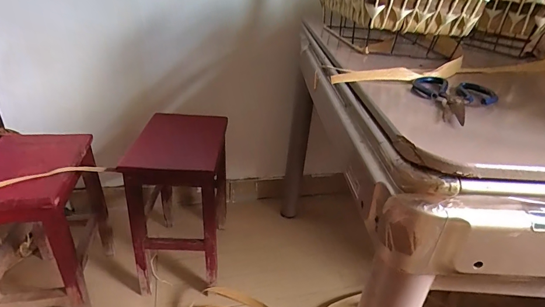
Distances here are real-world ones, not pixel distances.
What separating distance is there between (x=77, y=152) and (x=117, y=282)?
464 millimetres

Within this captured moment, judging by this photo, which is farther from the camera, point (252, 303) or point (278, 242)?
point (278, 242)

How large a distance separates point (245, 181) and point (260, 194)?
0.090 metres

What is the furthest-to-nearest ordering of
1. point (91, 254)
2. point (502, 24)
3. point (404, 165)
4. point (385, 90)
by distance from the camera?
point (91, 254) > point (502, 24) > point (385, 90) > point (404, 165)

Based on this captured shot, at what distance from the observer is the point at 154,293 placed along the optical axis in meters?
1.045

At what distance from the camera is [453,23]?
0.619 metres

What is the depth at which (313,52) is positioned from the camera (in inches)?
37.05

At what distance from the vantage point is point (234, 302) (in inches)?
40.23

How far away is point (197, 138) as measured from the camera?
1.128m

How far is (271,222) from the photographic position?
1.424 metres

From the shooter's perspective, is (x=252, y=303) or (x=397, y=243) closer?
(x=397, y=243)

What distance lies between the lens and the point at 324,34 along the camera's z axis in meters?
0.901

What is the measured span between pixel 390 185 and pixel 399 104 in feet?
1.271

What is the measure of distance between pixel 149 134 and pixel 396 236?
963 mm

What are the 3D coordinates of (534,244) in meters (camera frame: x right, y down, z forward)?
(0.251, 0.087, 0.326)

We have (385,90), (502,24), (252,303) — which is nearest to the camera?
(385,90)

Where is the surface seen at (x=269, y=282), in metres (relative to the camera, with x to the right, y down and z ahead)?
(-0.009, 0.464, 1.218)

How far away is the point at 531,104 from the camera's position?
31.04 inches

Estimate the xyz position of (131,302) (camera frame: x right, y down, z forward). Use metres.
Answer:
(-0.433, 0.456, 1.042)

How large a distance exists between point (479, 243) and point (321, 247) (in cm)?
104.5

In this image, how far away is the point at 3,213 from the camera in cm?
69.2

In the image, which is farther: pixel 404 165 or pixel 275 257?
pixel 275 257

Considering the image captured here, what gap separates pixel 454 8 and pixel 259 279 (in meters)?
1.014
